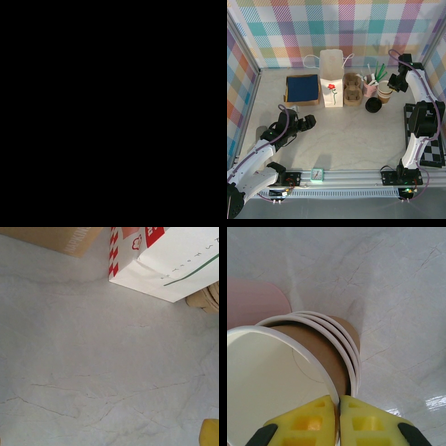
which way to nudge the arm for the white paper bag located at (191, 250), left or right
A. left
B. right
B.
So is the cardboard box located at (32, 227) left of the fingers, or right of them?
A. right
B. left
B.
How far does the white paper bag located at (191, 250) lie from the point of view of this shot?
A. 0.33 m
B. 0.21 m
B.
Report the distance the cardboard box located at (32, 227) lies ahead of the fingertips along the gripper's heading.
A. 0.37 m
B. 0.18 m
B.
